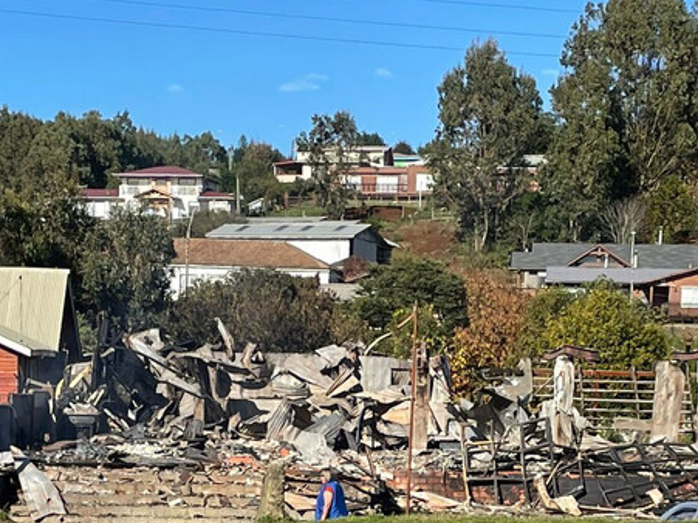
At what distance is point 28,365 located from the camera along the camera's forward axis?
33260 millimetres

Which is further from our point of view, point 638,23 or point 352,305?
point 638,23

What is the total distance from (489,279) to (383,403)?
35.3 meters

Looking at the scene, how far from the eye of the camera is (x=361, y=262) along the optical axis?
7982 centimetres

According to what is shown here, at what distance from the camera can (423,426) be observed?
25975 millimetres

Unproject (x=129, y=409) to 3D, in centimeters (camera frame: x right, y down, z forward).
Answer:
(-617, 415, 3273)

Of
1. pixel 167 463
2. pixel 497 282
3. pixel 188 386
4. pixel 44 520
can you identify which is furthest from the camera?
pixel 497 282

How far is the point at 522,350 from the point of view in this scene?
47.7 metres

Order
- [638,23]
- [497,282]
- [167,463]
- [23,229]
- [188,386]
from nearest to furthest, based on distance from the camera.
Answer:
[167,463] < [188,386] < [23,229] < [497,282] < [638,23]

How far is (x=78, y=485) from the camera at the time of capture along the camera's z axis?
21.6 metres

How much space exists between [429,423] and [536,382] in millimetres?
8478

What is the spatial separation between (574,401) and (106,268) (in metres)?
29.0

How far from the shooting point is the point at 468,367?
4401cm

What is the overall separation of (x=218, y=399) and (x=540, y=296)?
86.7 ft

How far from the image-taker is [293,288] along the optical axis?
54713 millimetres

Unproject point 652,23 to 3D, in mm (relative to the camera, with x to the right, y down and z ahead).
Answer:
(19904, -15582, 76812)

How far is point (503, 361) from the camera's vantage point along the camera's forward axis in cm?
4856

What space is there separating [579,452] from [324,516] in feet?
25.9

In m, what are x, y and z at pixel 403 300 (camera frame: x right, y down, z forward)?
(2.66, 1.94, 57.21)

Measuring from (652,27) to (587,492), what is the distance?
198 feet

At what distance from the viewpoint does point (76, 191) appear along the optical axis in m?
54.2

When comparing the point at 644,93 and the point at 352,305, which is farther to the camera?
the point at 644,93

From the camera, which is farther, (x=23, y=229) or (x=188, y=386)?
(x=23, y=229)
